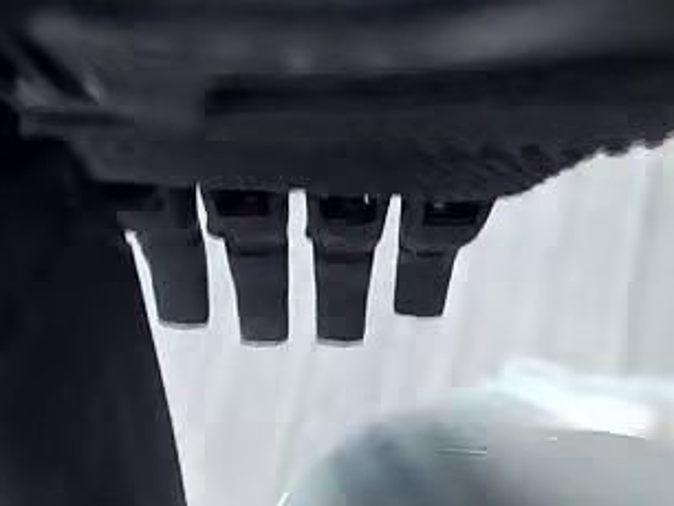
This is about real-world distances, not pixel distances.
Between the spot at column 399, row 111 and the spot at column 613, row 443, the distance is 13cm.
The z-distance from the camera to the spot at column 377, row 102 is 6cm.
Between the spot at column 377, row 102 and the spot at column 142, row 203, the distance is 7cm.
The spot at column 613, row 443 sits 16cm from the camera.
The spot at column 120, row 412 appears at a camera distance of 6cm.
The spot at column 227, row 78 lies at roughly 6cm from the camera.
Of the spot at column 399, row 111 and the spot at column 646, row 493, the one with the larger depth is the spot at column 646, row 493.
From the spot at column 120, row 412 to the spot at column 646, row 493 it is 13cm.
